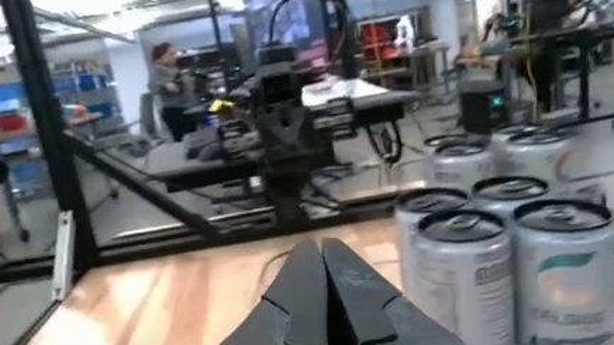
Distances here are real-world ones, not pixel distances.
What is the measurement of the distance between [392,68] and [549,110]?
5.846 ft

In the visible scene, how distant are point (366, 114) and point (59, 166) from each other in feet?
2.825

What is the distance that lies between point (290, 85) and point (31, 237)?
14.483 feet

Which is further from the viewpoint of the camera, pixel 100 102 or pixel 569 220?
pixel 100 102

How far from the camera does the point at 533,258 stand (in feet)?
0.915

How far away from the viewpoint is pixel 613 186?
3234mm

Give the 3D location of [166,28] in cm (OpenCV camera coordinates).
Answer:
(-145.4, -148.3, 463.5)

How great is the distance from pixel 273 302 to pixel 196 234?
2.505 ft

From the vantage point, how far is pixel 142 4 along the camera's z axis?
4.550 m

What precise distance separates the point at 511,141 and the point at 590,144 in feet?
14.698

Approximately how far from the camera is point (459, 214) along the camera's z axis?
321mm

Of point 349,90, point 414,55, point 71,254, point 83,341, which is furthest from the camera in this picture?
point 414,55

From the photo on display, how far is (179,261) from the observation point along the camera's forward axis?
74.9 centimetres

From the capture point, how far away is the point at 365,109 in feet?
4.379

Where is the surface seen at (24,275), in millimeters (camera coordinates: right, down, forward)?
(-501, 182, 759)

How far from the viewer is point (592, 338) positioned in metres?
0.280

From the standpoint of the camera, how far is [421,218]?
321 millimetres

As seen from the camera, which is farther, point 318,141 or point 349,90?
point 349,90

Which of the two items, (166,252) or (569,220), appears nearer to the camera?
(569,220)

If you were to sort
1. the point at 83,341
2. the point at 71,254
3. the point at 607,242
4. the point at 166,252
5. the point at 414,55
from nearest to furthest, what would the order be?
1. the point at 607,242
2. the point at 83,341
3. the point at 71,254
4. the point at 166,252
5. the point at 414,55

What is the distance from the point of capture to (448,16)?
5.172m

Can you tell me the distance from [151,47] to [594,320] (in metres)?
4.934

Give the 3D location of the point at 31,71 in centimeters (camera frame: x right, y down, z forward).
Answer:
(-43.5, -16.0, 68.6)
